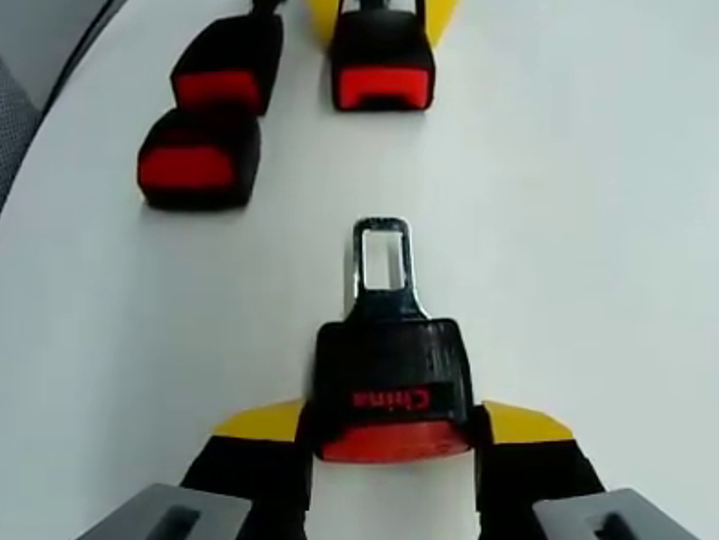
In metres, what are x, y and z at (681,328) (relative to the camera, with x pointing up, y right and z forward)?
(-0.037, 0.162, 0.146)

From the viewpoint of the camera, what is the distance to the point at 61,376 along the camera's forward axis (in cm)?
13.6

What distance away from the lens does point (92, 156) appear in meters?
0.181

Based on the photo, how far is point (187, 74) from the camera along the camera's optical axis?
0.159 m

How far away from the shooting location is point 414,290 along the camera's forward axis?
0.153 meters

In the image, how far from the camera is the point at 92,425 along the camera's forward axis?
0.424 ft

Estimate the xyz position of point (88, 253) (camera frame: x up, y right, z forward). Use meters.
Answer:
(0.003, -0.134, 0.159)

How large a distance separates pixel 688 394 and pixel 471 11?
0.293 m

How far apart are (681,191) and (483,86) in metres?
0.146

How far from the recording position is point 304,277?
158mm

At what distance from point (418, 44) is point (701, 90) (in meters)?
0.298

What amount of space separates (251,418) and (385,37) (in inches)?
7.16

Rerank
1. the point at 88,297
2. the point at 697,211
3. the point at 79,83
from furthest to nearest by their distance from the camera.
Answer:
the point at 79,83 > the point at 697,211 > the point at 88,297

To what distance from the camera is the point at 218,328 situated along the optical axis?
0.487ft

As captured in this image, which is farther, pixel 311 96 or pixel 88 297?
pixel 311 96

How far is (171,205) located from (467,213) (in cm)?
13.7

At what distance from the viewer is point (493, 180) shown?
0.581 feet

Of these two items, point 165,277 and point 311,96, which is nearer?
point 165,277

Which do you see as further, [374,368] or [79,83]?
[79,83]

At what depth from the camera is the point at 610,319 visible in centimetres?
15.0

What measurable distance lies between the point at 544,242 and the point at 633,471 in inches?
4.65

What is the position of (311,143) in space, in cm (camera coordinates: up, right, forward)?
(6.2, -2.4, 18.3)

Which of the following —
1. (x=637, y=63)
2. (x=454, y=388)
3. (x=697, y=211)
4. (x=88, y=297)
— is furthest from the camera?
(x=637, y=63)
